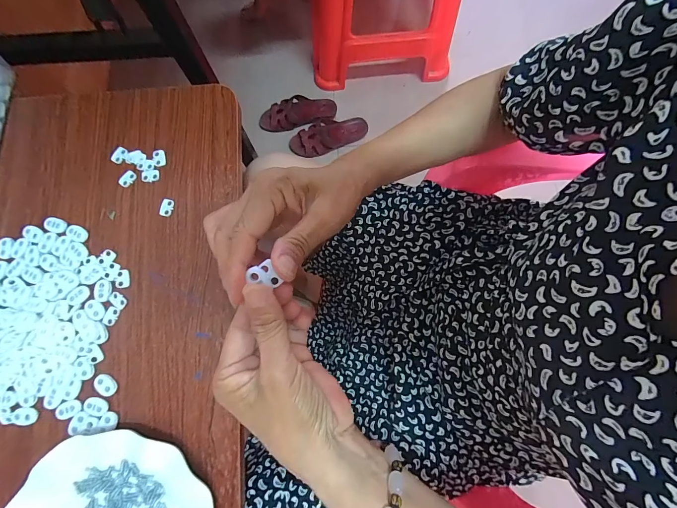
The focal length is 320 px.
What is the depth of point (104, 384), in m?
0.311
